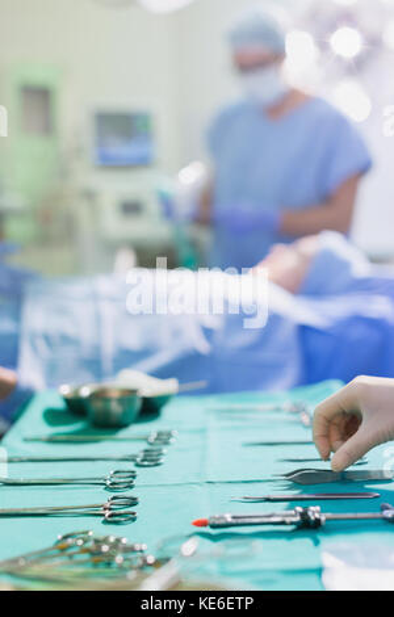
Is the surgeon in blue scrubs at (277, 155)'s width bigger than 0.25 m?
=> Yes.
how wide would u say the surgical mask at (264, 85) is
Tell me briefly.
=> Approximately 0.17 m.
